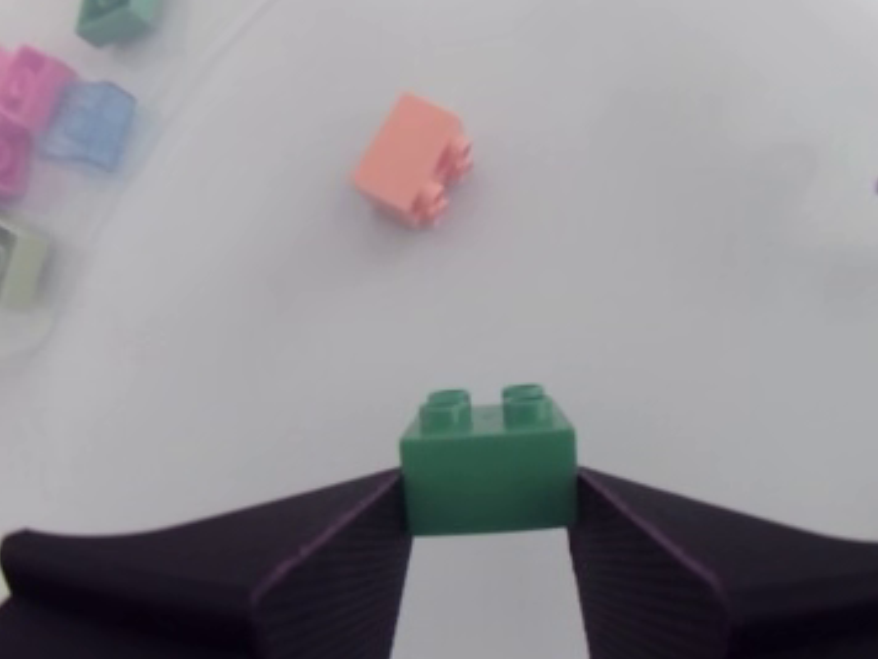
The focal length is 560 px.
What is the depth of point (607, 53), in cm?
17.8
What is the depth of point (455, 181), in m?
0.17
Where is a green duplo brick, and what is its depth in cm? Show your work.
Pixel: (492, 457)
Edges: (400, 466), (575, 454)
Size in pixels = √((575 − 400)² + (466 − 454)²) = 175 px
Real size ≈ 3.1 cm
Distance from the camera = focal length × real size ÷ size in pixels = 560 × 3.1 ÷ 175 = 9.9 cm
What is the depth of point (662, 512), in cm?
6.8
